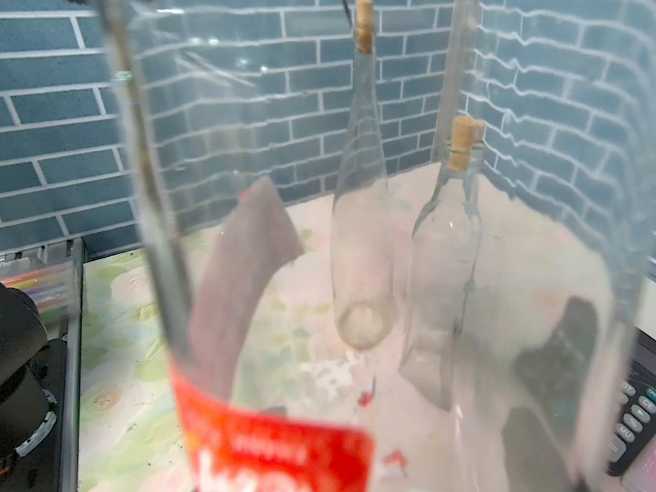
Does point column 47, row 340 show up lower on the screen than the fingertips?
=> no
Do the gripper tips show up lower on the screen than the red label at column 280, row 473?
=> no
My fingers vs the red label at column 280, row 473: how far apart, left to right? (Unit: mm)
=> 19 millimeters to the left
